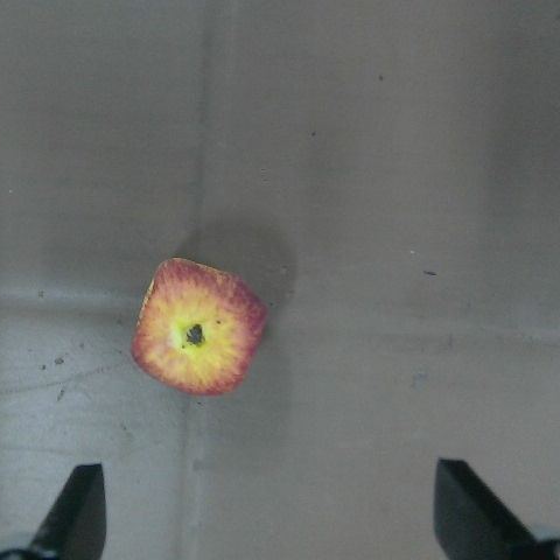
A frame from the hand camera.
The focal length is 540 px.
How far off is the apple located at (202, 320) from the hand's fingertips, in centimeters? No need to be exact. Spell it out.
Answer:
ten centimetres
